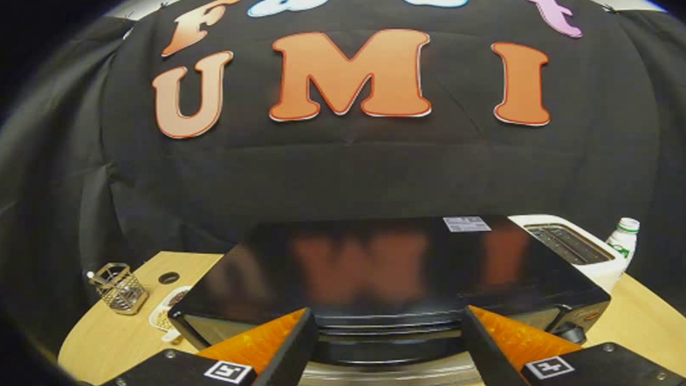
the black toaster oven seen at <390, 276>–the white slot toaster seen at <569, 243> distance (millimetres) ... 329
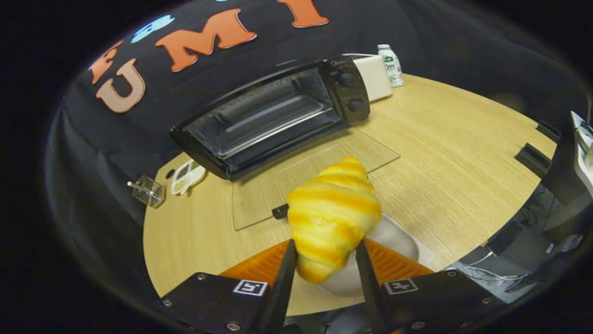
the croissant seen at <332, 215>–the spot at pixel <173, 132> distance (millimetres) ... 319
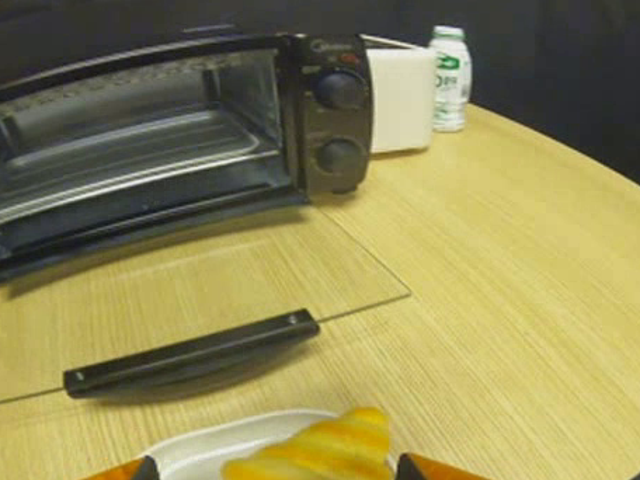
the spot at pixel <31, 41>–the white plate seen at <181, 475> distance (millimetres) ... 823
